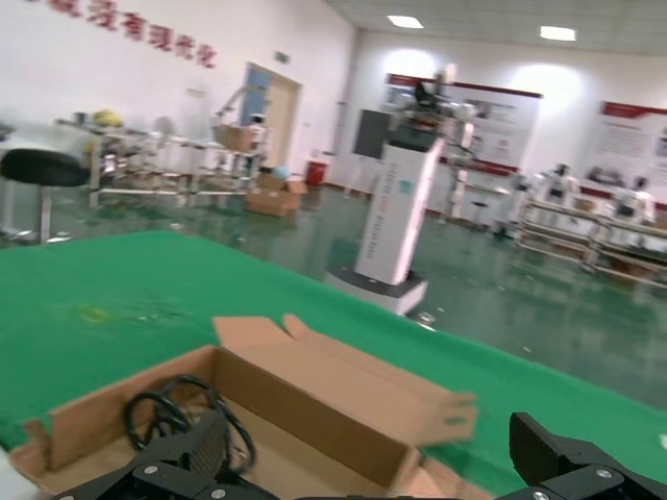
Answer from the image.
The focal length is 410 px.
**Question:** If you measured from the camera, would the surface at (607, 149) or the surface at (139, 207) be closer?
**Answer:** The surface at (139, 207) is closer.

**Question:** From the camera's point of view, is the surface at (341, 282) or the surface at (315, 68) farther away?
**Answer:** My answer is the surface at (315, 68).

**Question:** Depth of the surface at (489, 161) from the viewer? Use cm.
**Answer:** Looks like 655 cm.

